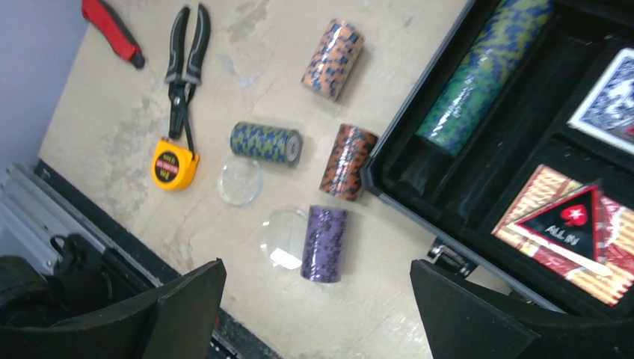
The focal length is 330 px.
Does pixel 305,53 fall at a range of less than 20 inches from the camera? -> yes
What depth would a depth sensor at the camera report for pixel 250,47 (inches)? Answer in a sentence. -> It's roughly 15.4 inches from the lens.
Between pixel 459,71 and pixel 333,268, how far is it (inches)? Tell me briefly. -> Roughly 7.9 inches in a straight line.
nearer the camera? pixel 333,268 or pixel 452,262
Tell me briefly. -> pixel 452,262
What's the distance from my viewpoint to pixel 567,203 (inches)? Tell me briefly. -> 9.3 inches from the camera.
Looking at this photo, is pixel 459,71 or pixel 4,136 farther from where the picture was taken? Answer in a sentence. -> Pixel 4,136 is farther.
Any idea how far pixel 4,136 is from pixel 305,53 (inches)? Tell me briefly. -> Roughly 19.8 inches in a straight line.
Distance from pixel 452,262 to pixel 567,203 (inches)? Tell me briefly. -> Somewhere around 3.7 inches.
